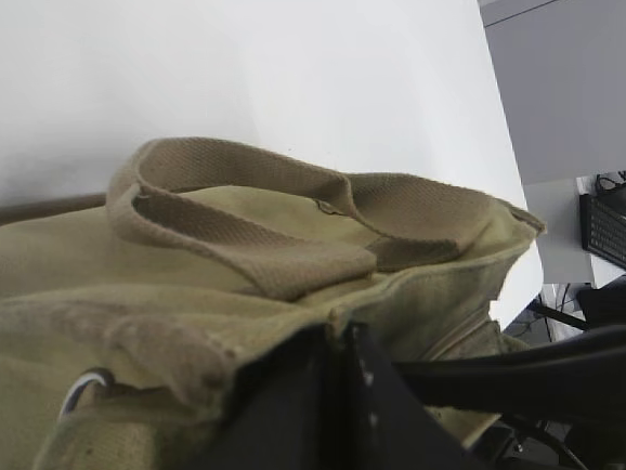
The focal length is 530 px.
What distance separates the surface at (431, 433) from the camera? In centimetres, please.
8 centimetres
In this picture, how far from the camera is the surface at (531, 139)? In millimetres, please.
1105 millimetres
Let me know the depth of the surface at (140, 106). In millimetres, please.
323 millimetres
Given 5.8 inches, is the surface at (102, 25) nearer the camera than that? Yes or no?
no
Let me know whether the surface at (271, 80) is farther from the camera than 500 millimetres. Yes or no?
no
